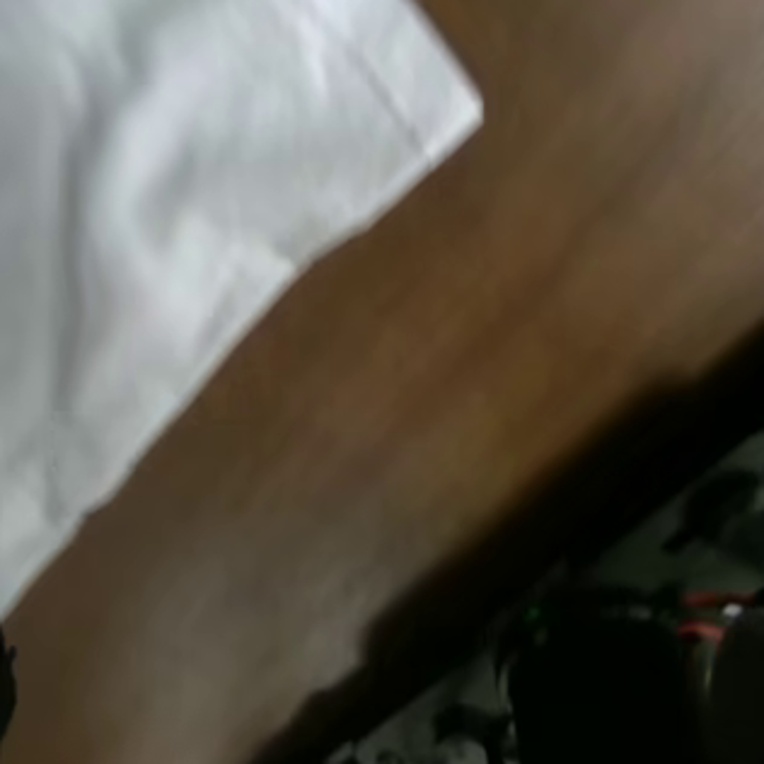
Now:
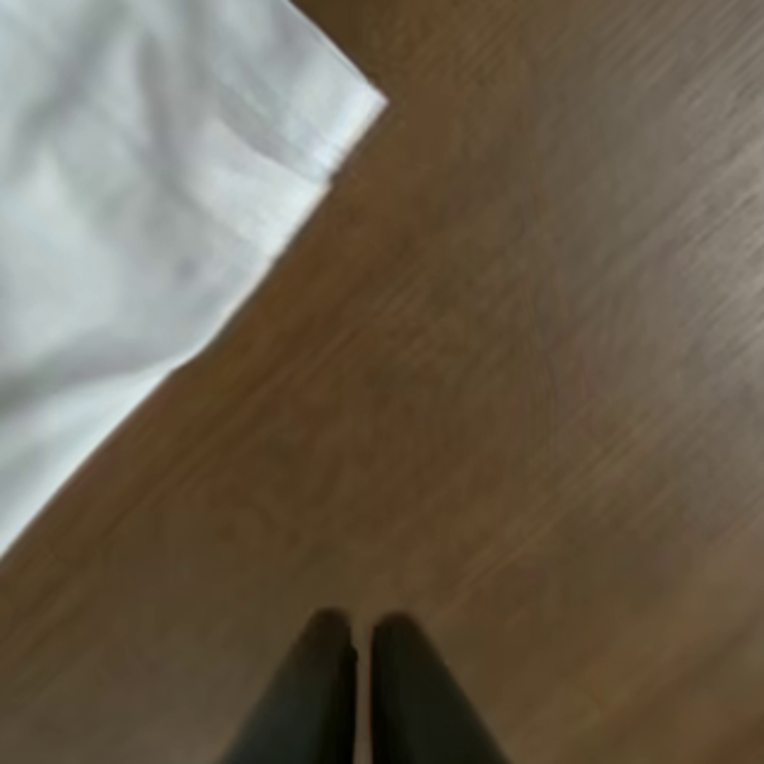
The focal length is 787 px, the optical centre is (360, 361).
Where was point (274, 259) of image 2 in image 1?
out of view
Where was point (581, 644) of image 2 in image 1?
[406, 281]
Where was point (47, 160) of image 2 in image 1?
out of view
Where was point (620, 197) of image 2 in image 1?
out of view
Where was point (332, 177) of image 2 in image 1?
out of view
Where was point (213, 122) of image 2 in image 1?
out of view
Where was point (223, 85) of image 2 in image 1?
out of view
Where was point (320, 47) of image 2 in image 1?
out of view
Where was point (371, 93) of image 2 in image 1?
out of view
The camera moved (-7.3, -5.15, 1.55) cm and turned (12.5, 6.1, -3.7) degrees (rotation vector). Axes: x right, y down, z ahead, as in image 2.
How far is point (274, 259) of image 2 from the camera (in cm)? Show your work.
In image 1: out of view, so can't triangulate
Depth ≈ 18.2 cm
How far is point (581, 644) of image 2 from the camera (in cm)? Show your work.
In image 1: (406, 281)
Lens distortion: small
Without the rotation = (406, 281) rotated by (-12.5, -6.1, 3.7) degrees = (321, 454)
Shift in x = 321 − 581 = -260 px
Pixels from centre = 321 − 360 = -39 px
Depth = (focal length × move right − pixels from centre × move ahead) ÷ shift = (787 × (-7.3) − (-39) × 1.55) ÷ (-260) = (-5745.1 − (-60.45)) ÷ (-260) = -5684.65 ÷ (-260) = 21.9 cm
